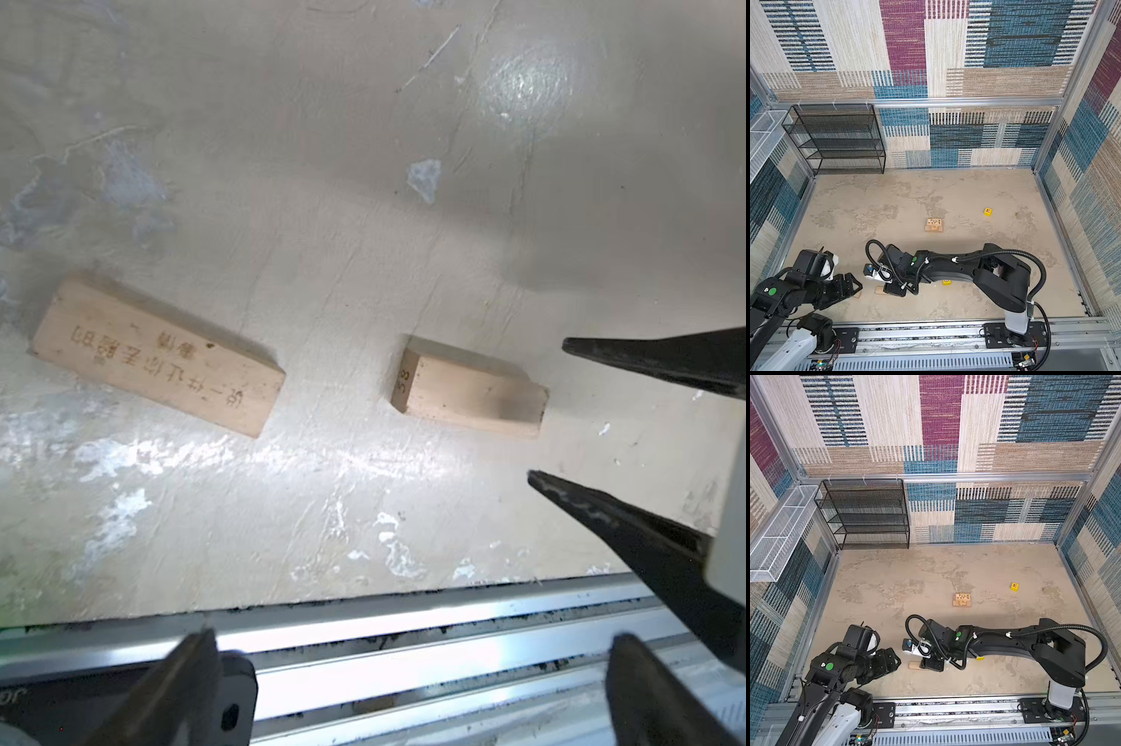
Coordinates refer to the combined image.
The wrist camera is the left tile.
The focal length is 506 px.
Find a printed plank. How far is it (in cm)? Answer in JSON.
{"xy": [157, 358], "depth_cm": 16.5}
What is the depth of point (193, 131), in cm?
17.4
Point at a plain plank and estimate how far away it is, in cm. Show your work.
Location: (466, 390)
Edges: (462, 424), (477, 367)
Span in the image = sqrt((477 - 462)^2 + (424 - 367)^2) = 59 px
Physical span ≈ 2.5 cm
Depth = focal length * physical span / span in the image = 506 * 2.5 / 59 = 21.4 cm
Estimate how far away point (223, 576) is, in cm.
20.0
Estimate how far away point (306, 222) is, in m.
0.20
